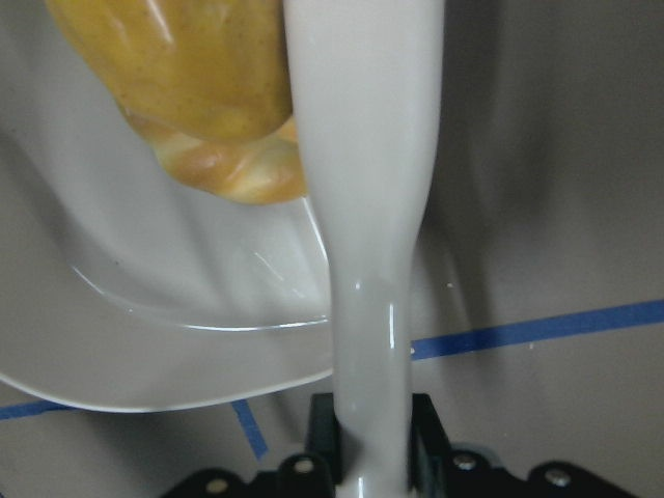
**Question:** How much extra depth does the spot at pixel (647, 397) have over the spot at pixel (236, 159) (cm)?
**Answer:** ~5.7 centimetres

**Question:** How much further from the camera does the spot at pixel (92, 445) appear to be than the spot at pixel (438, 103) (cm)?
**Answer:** ~18.1 centimetres

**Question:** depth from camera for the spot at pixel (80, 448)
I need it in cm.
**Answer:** ~30.6 centimetres

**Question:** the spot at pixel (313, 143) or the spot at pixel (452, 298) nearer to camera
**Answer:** the spot at pixel (313, 143)

